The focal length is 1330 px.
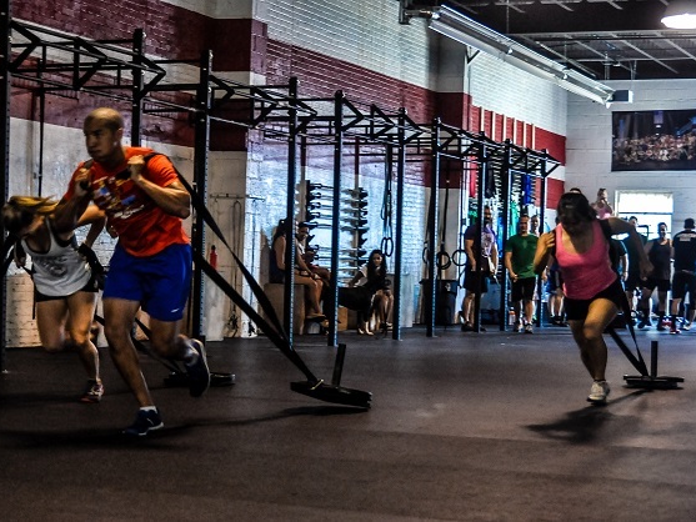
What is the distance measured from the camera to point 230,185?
1706cm

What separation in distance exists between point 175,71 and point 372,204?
19.5 feet

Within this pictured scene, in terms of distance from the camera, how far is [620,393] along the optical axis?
32.8 feet

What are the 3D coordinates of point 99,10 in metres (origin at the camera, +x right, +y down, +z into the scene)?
(-2.74, -2.76, 14.68)

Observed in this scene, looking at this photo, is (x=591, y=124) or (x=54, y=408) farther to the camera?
(x=591, y=124)

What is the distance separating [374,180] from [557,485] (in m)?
15.9

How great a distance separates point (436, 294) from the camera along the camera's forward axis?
2238cm

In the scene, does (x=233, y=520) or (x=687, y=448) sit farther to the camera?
(x=687, y=448)

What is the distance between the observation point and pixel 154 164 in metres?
6.77

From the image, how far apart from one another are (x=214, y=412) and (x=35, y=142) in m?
6.45

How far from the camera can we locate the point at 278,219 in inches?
725

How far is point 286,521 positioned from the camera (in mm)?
4764

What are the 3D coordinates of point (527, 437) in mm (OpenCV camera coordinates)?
(994, 977, 7326)

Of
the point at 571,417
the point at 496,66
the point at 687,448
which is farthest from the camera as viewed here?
the point at 496,66

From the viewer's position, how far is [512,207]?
2666cm

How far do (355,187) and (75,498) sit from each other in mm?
15675

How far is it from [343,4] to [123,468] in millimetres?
14888

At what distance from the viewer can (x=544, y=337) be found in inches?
735

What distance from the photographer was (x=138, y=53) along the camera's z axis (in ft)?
38.4

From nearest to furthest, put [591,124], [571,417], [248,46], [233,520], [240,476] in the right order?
1. [233,520]
2. [240,476]
3. [571,417]
4. [248,46]
5. [591,124]

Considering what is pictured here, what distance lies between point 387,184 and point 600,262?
8.70 meters

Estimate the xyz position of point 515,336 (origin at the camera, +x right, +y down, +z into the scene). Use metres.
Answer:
(2.38, 1.07, 18.82)
